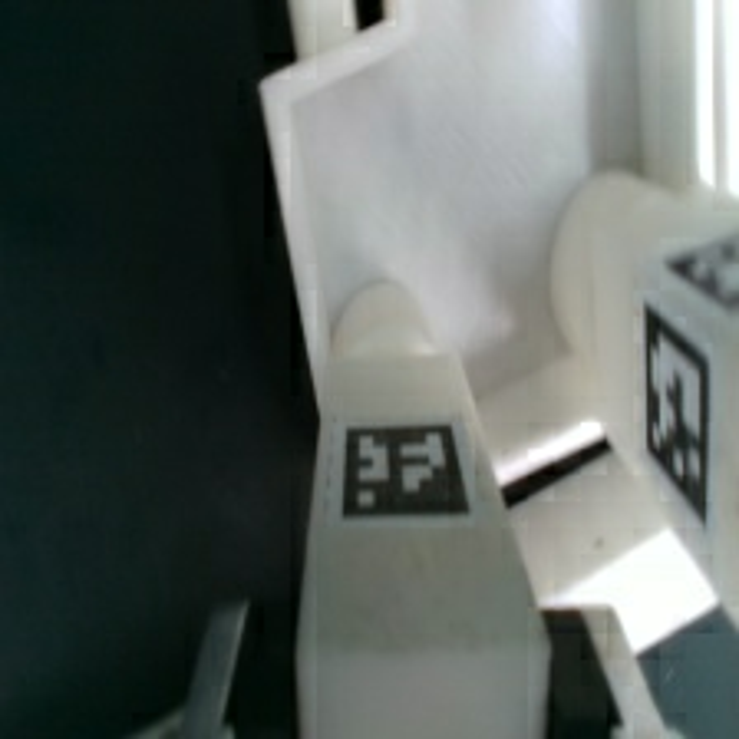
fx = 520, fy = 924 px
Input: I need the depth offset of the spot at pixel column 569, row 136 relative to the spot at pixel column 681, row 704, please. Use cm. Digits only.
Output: -4.1
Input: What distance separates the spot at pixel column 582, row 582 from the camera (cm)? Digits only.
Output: 15.0
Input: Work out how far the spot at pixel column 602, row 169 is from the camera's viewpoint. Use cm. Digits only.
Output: 15.2
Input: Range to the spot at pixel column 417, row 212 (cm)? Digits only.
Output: 15.1
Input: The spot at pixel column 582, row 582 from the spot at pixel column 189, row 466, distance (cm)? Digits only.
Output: 11.8
